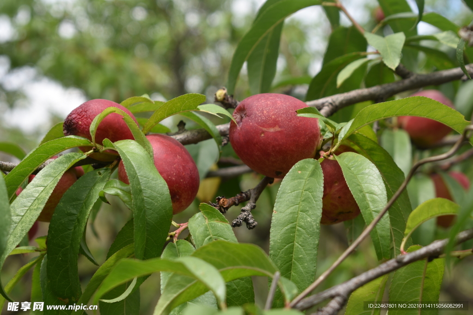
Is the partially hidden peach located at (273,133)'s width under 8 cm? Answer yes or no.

Yes

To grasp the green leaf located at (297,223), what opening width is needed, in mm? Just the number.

28

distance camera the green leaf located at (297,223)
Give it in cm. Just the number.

28.8

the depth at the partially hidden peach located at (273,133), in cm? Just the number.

32.7

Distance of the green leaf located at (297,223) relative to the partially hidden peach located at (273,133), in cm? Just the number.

6.9

